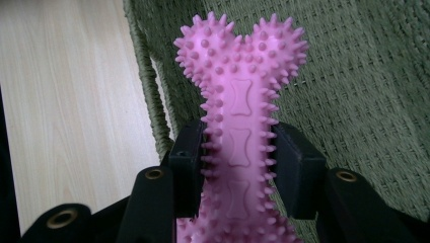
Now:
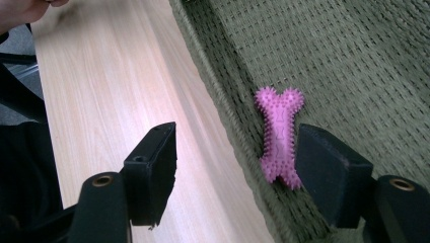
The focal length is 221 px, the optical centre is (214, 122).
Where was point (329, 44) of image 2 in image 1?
[327, 55]
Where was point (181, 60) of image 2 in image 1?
hidden
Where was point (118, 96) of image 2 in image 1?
[80, 88]
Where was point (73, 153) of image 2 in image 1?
[29, 147]
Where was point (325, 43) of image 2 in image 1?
[323, 53]
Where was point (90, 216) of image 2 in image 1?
on the gripper
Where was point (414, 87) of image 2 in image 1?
[414, 125]
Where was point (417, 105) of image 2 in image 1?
[412, 147]
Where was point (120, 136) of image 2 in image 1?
[79, 134]
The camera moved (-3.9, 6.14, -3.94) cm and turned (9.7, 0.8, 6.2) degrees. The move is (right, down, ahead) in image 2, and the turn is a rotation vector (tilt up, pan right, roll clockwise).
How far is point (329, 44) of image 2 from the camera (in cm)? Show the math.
Match in image 1: (327, 55)
Lens distortion: small
With the camera's turn undone = (327, 55) rotated by (-9.7, -0.8, -6.2) degrees = (313, 84)
Parallax in y = 84 - 44 = 40 px
Pixels from centre = 84 - 122 = -38 px
Depth = (focal length * move down - pixels from centre * move ahead) / parallax = (221 * 6.14 - (-38) * (-3.94)) / 40 = (1356.94 - 149.72) / 40 = 1207.22 / 40 = 30.2 cm
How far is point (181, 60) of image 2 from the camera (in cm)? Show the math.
Match in image 1: hidden, so can't triangulate
Depth by eye: about 33.0 cm
